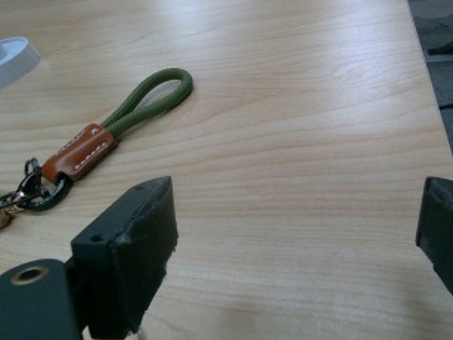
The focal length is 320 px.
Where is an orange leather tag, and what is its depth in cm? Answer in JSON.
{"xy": [86, 150], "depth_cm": 17.4}
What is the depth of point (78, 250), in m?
0.064
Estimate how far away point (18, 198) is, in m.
0.165
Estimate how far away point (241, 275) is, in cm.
12.3
